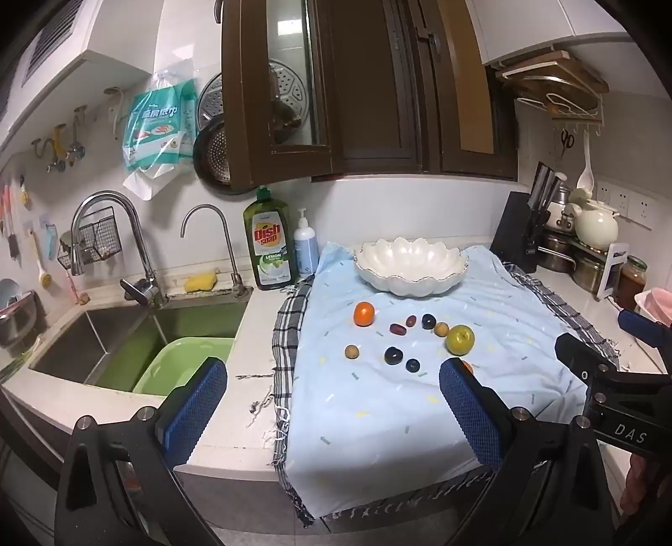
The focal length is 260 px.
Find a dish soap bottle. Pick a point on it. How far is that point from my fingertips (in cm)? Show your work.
Where the fingertips would meet: at (332, 352), depth ≈ 13.1 cm
Dish soap bottle: at (269, 237), depth ≈ 59.3 cm
Ahead = object depth − fingertip depth = 59.3 − 13.1 = 46.2 cm
Right of the fingertips ≈ -15.1 cm
Down from the fingertips ≈ -14.7 cm
Distance = √(ahead² + right² + down²) = √(46.2² + (-15.1)² + (-14.7)²) = 50.8 cm
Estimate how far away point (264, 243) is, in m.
0.595
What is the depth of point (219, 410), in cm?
31.4
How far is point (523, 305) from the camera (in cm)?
47.2
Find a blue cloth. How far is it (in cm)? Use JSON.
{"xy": [374, 429], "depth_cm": 27.6}
